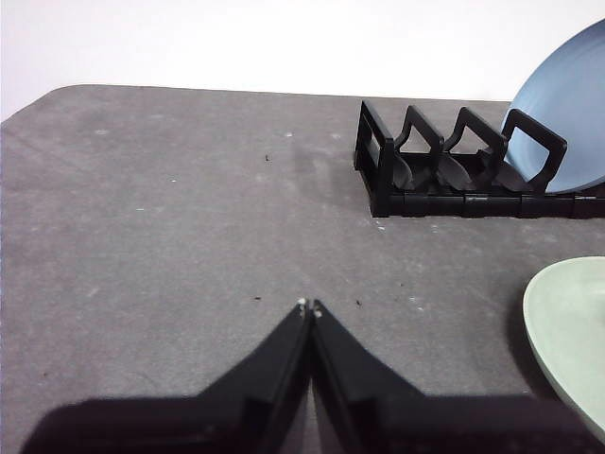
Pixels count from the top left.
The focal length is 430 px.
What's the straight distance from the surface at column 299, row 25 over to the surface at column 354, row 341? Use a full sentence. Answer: The vector from the surface at column 299, row 25 to the surface at column 354, row 341 has a length of 71.0 cm.
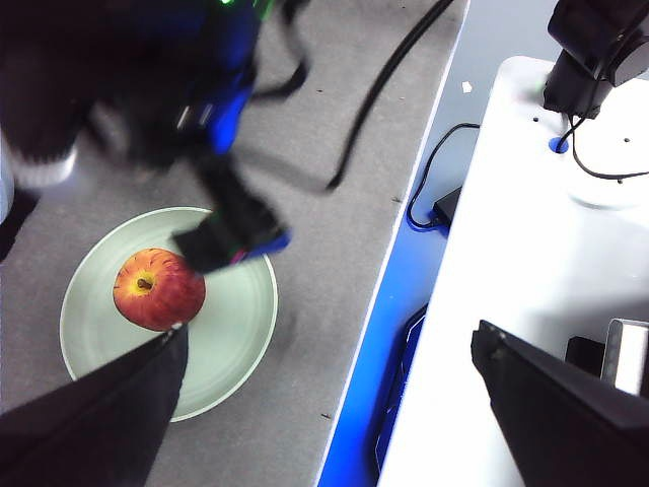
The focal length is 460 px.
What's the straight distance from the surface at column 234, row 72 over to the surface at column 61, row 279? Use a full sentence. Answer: The vector from the surface at column 234, row 72 to the surface at column 61, row 279 has a length of 36.4 cm.
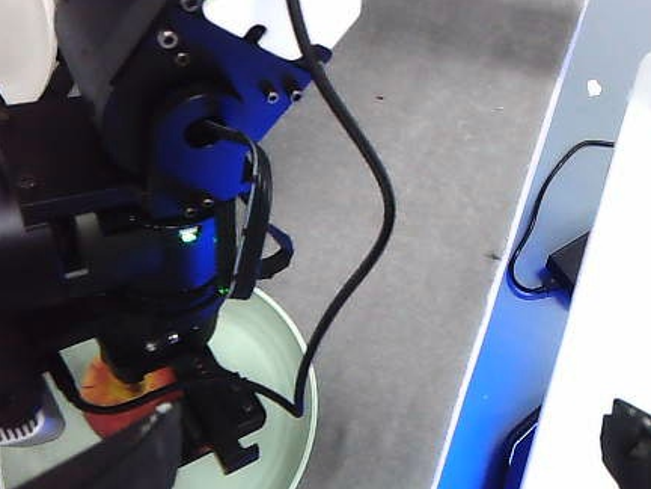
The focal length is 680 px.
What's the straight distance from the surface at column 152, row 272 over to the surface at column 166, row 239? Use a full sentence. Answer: The vector from the surface at column 152, row 272 to the surface at column 166, row 239 has a length of 1.7 cm.
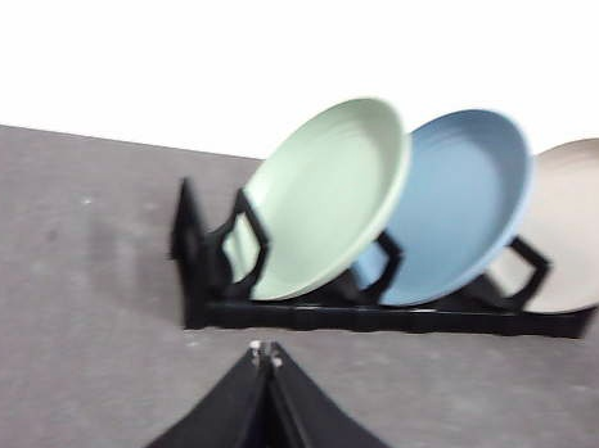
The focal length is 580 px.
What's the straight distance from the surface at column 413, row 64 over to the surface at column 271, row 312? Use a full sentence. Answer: The vector from the surface at column 413, row 64 to the surface at column 271, row 312 has a length of 52.4 cm.
